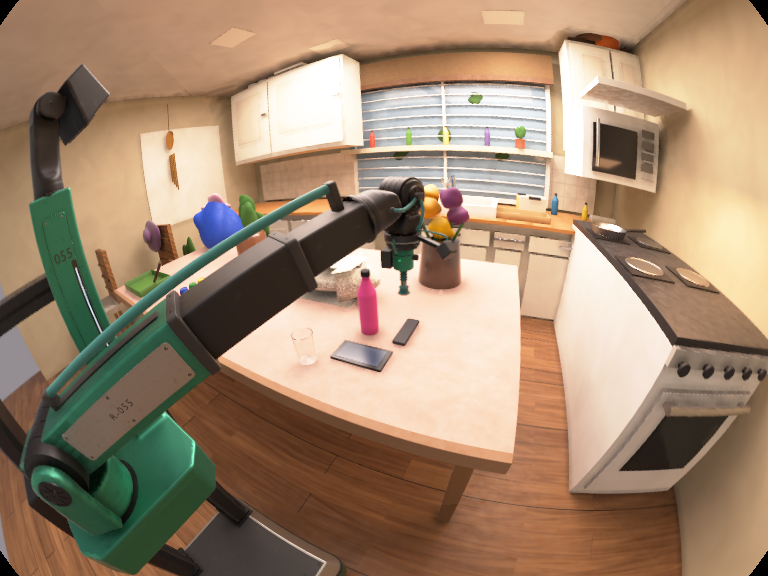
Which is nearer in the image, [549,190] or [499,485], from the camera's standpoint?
[499,485]

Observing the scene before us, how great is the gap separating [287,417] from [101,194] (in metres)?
3.25

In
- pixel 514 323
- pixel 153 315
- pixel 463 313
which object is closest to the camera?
pixel 153 315

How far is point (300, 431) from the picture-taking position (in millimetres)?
1424

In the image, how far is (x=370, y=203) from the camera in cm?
40.6

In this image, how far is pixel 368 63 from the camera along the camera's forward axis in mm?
2721

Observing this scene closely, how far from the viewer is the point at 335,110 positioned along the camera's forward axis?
8.254 ft

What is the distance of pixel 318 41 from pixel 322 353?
298.3cm

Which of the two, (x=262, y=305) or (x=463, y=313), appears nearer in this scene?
(x=262, y=305)

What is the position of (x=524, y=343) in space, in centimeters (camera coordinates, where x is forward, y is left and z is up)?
(204.0, -113.4, -44.8)

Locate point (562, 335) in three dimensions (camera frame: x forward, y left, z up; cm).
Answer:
(187.7, -140.4, -37.4)

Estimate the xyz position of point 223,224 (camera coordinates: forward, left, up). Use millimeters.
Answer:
(2112, 1389, 549)

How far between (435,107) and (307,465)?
3.41 m

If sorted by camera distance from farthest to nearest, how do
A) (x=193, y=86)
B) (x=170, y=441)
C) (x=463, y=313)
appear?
(x=193, y=86)
(x=463, y=313)
(x=170, y=441)

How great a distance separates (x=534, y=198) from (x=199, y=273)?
2.85 metres

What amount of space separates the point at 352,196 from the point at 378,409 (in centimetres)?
53.4

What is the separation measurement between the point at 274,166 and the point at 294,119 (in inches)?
52.28

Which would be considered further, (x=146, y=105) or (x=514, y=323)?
(x=146, y=105)

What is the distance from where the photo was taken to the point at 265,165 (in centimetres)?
392.1

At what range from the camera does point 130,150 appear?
209.8 cm

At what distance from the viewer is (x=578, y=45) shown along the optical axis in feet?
4.38

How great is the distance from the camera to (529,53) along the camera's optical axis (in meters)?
1.99

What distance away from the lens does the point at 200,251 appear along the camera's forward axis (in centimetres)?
222.3
